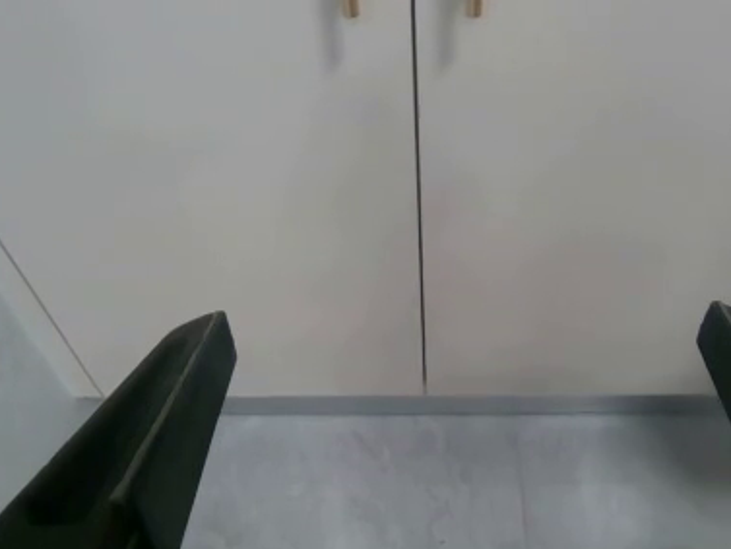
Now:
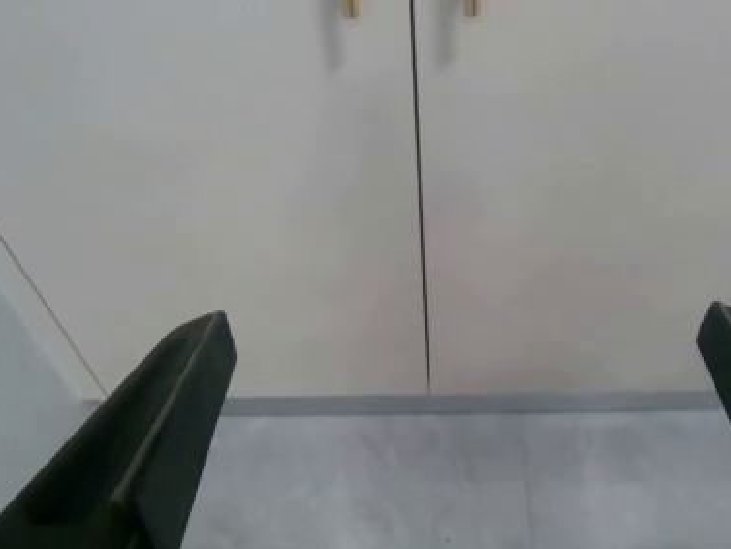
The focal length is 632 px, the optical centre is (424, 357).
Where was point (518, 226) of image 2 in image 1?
[516, 227]
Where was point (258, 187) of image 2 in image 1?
[256, 186]
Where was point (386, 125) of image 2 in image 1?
[385, 125]
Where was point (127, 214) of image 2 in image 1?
[123, 211]
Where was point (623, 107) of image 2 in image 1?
[622, 110]
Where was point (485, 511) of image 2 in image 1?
[480, 512]
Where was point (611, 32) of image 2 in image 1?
[612, 34]
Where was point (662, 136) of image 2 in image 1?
[661, 140]
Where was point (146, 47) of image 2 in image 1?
[144, 44]
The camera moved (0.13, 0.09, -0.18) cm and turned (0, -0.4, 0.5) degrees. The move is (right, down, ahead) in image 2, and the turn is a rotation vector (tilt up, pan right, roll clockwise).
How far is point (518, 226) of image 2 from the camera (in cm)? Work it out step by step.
Same point in image 1: (516, 227)
Lens distortion: small
Corrected for the turn = (516, 227) rotated by (0, 0.4, -0.5) degrees = (519, 226)
Parallax in x = 519 - 518 = 1 px, too small to triangulate
Depth: about 57.7 cm
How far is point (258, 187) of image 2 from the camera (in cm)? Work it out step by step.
Same point in image 1: (256, 186)
Lens distortion: small
Corrected for the turn = (256, 186) rotated by (0, 0.4, -0.5) degrees = (259, 188)
Parallax in x = 259 - 258 = 1 px, too small to triangulate
Depth: about 53.9 cm
